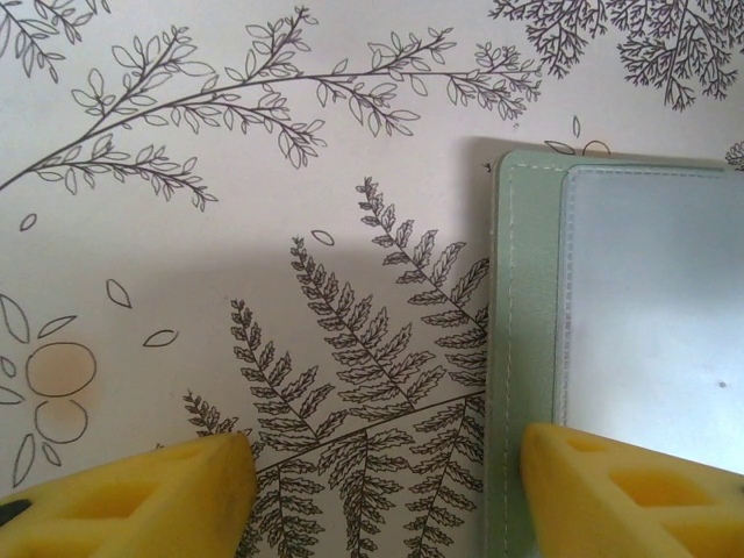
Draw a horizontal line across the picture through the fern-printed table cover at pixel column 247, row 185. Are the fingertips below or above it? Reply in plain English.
The fingertips appear below the fern-printed table cover at pixel column 247, row 185 in the picture.
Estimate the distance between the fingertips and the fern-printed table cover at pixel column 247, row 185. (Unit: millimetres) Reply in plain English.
roughly 62 millimeters
